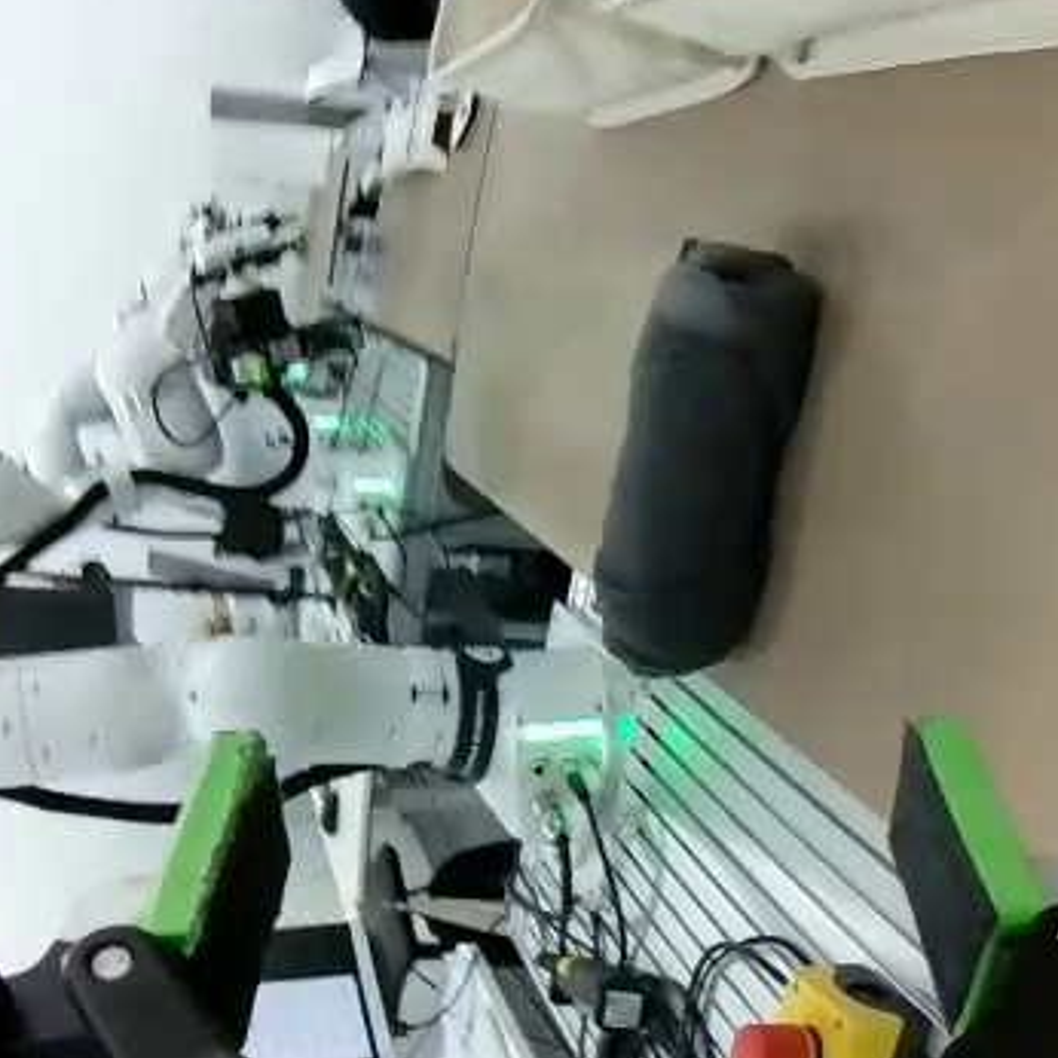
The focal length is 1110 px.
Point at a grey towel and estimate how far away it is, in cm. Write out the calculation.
Pixel: (701, 496)
Opposite edges: (656, 674), (748, 250)
Apparent size = √((748 - 656)² + (674 - 250)²) = 434 px
Physical size ≈ 20.7 cm
Depth = focal length · physical size / apparent size = 1110 · 20.7 / 434 = 52.9 cm
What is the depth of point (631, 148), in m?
0.78
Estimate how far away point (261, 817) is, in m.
0.13
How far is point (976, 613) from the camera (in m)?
0.40
